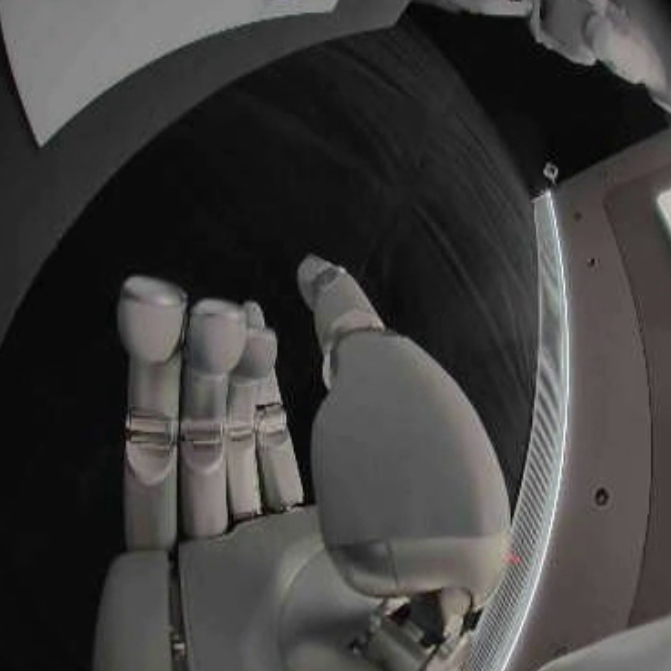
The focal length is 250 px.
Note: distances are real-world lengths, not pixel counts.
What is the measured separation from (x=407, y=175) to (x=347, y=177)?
33.7 centimetres

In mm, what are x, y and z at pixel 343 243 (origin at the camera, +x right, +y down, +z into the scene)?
(29, -234, 770)

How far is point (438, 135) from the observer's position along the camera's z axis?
3.912 ft

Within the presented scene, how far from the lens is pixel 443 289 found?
1.00 m

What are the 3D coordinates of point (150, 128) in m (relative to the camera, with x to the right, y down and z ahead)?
(-0.162, -0.161, 0.159)

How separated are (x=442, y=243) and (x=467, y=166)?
673 mm

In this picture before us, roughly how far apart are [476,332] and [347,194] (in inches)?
30.77

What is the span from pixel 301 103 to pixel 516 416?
1.68m

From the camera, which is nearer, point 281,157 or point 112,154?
point 112,154

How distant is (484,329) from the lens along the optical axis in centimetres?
112.7

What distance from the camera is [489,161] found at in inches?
60.38

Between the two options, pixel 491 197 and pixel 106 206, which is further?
pixel 491 197

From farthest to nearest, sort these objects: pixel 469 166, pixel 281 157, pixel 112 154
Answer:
pixel 469 166
pixel 281 157
pixel 112 154

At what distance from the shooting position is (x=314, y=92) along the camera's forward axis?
2.640 ft

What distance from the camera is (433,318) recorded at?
939 mm

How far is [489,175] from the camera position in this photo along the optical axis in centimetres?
147.1

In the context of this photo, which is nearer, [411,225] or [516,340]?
[411,225]

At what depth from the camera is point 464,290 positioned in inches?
42.12

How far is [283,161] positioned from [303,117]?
0.21 metres

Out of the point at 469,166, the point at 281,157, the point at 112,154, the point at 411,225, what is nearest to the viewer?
the point at 112,154

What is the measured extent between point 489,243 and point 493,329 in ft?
1.37

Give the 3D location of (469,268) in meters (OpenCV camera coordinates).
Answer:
(0.661, -0.270, 1.120)

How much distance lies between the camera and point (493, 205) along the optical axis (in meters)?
1.40
